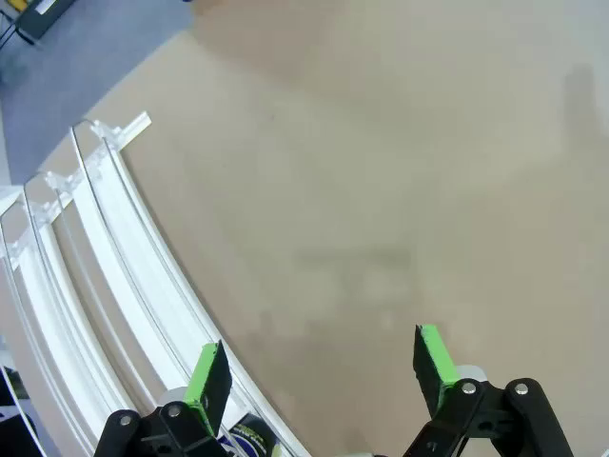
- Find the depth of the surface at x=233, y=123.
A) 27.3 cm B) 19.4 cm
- A
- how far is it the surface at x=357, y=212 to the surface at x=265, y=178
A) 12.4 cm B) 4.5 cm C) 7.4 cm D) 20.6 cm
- C
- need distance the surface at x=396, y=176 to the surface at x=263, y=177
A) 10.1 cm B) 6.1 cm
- A
